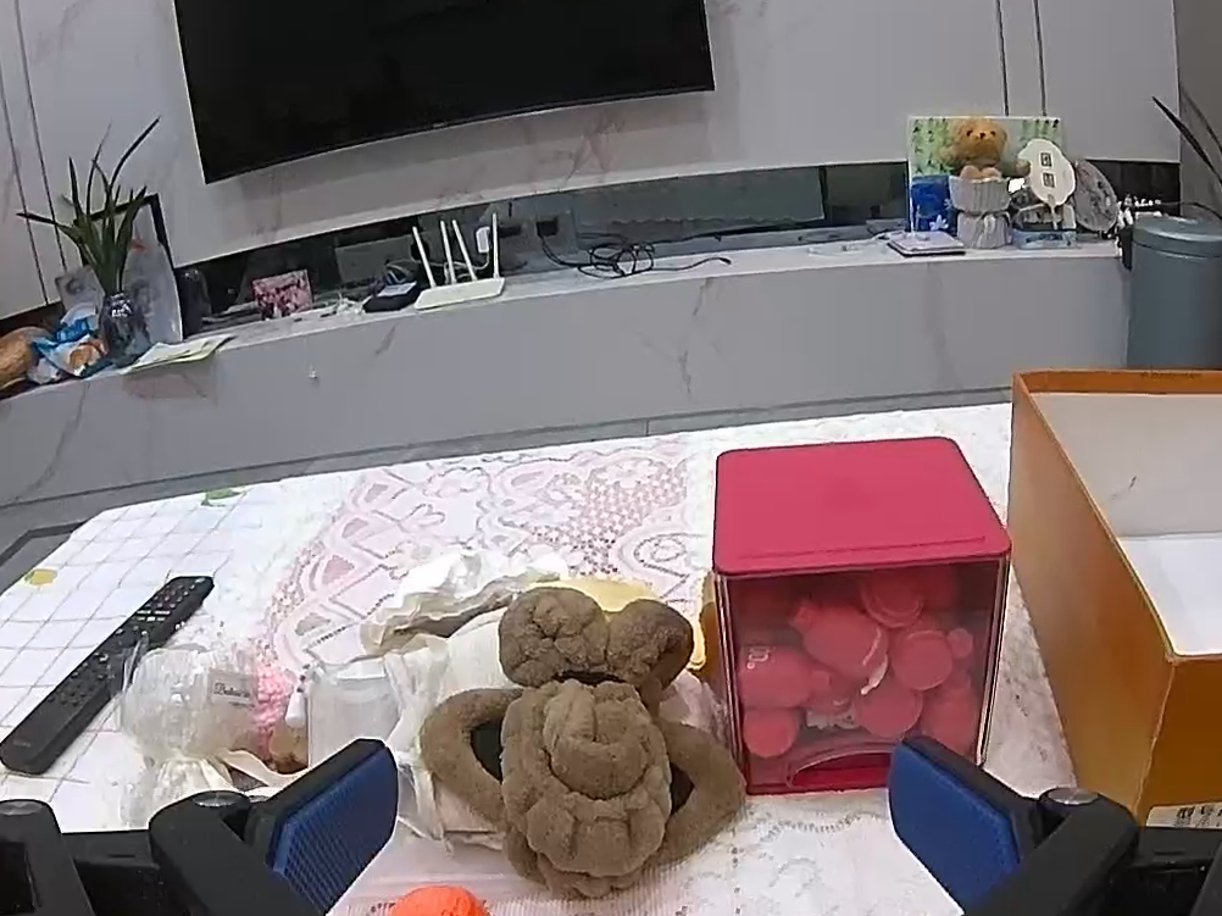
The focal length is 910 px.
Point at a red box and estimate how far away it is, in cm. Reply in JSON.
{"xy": [859, 559], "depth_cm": 32.7}
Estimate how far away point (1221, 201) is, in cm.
179.9
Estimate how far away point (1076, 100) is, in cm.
173.7
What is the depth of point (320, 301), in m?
2.015
